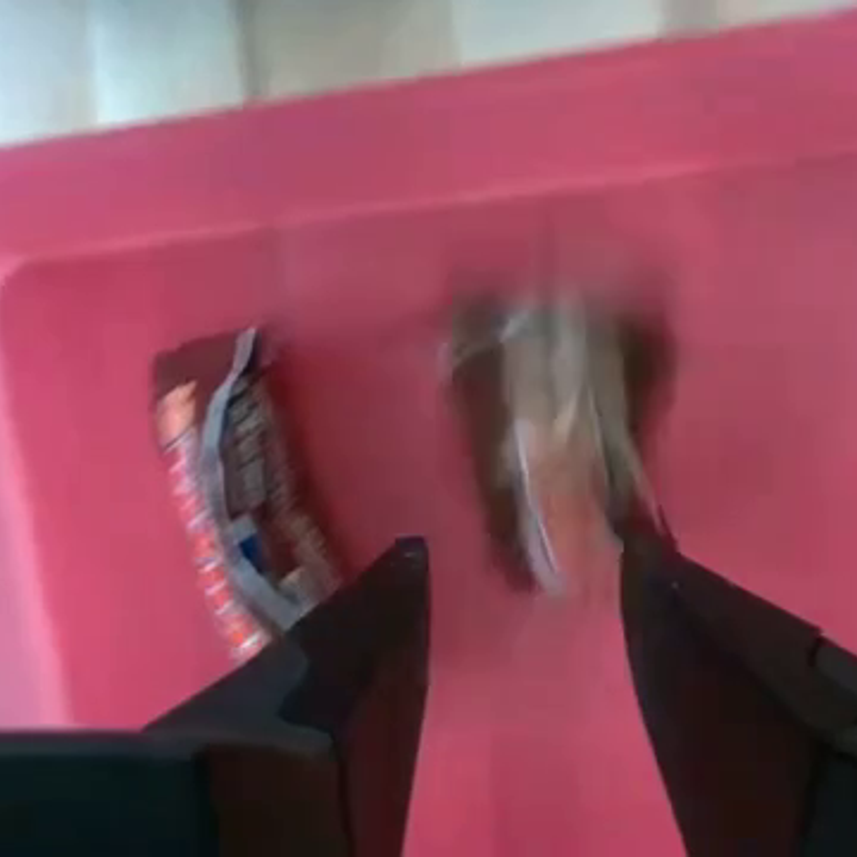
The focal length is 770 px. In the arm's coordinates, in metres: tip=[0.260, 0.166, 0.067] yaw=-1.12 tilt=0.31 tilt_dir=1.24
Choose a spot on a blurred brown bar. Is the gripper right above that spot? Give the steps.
Blurred brown bar: pixel (553, 441)
Going straight down, the gripper lands at: (571, 480)
Gap right in the picture: about -0.004 m
Gap up in the picture: about 0.008 m
Picture right, in the arm's axes = (cos(yaw), sin(yaw)) = (cos(-1.12), sin(-1.12)) = (0.436, -0.900)
Picture up, in the arm's axes = (-sin(yaw), cos(yaw)) = (0.900, 0.436)
Move = gap right * picture right + gap up * picture up = -0.004 * (0.436, -0.900) + 0.008 * (0.900, 0.436) = (0.005, 0.007) m
Goal = tip + move = (0.260, 0.166) + (0.005, 0.007) = (0.265, 0.173) m
Length of the move = sqrt(0.005^2 + 0.007^2) = 0.009 m
Lined up (within 0.02 m)? 0.009 < 0.02, so yes
